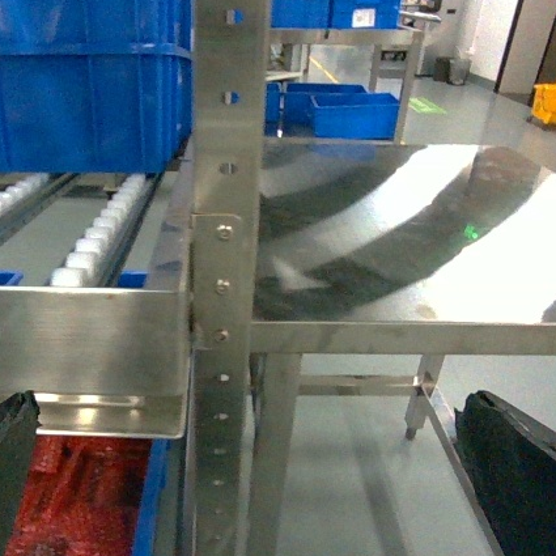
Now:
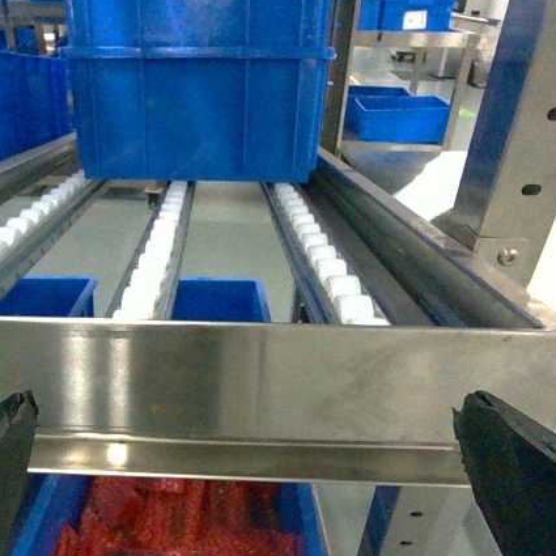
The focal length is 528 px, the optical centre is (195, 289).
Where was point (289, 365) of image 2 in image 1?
out of view
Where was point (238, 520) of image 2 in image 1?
[105, 497]
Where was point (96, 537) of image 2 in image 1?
out of view
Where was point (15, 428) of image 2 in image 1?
on the gripper
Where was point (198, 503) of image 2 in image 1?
[68, 481]
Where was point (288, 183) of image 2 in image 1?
[143, 173]
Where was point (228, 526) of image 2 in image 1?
[92, 503]
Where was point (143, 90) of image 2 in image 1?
out of view
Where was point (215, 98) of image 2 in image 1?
[63, 93]
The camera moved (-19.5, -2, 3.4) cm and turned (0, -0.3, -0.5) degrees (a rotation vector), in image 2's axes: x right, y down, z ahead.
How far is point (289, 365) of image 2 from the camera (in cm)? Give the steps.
Match in image 1: out of view, so can't triangulate
Depth by eye ≈ 25.9 cm
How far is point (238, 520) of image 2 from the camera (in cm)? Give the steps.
Match in image 1: (105, 497)
Lens distortion: small
Without the rotation = (105, 497) rotated by (0, 0.3, 0.5) degrees = (106, 496)
Disparity in x = 106 - 238 = -132 px
Pixels from centre = 106 - 195 = -89 px
Depth = (focal length × move right - pixels from centre × move ahead) / disparity = (528 × (-19.5) - (-89) × 3.4) / (-132) = (-10296 - (-302.6)) / (-132) = -9993.4 / (-132) = 75.7 cm
